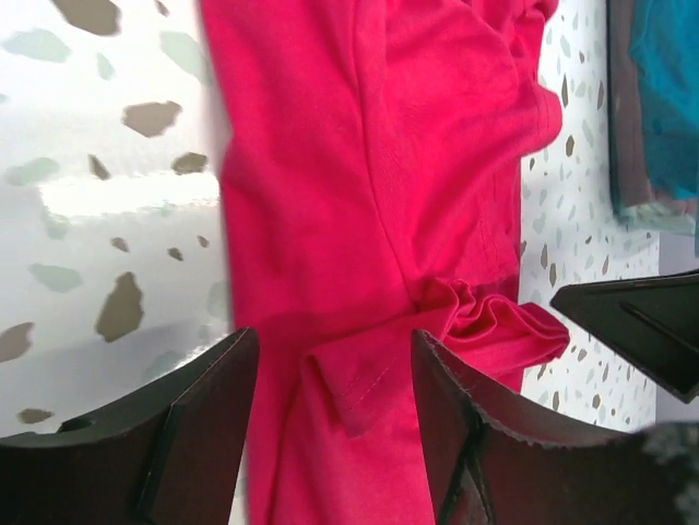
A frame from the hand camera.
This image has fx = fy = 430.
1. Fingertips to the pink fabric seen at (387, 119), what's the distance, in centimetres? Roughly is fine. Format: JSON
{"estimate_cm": 11}
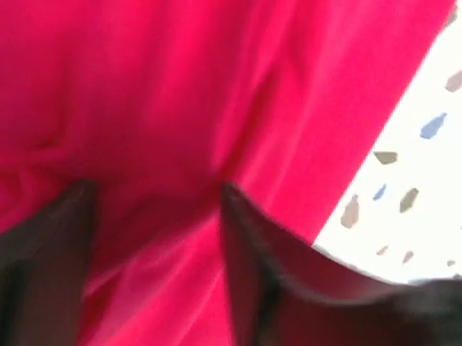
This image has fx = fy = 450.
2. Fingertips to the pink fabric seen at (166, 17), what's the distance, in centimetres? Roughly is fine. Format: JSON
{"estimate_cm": 6}
